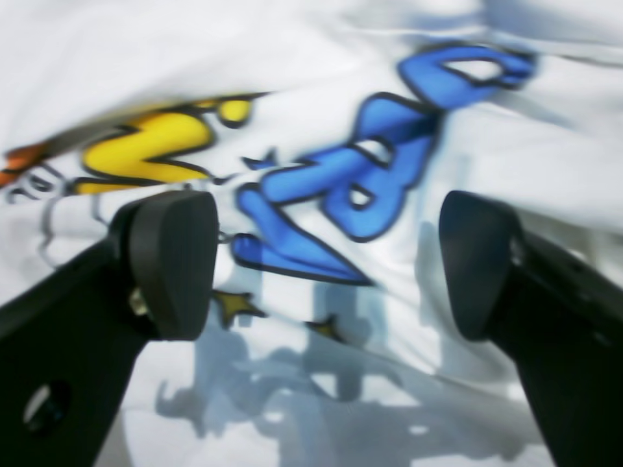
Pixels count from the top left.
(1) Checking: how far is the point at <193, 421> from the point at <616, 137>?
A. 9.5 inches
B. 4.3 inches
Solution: A
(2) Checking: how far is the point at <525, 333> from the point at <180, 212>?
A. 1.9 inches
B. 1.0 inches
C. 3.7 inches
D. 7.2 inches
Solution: C
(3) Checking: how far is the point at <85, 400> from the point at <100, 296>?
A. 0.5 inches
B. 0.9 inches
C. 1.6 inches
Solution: B
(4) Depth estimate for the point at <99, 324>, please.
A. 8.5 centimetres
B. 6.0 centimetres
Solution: A
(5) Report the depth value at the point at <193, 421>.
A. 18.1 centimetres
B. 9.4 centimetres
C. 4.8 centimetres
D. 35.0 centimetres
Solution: A
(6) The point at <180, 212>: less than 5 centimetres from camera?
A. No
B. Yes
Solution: A
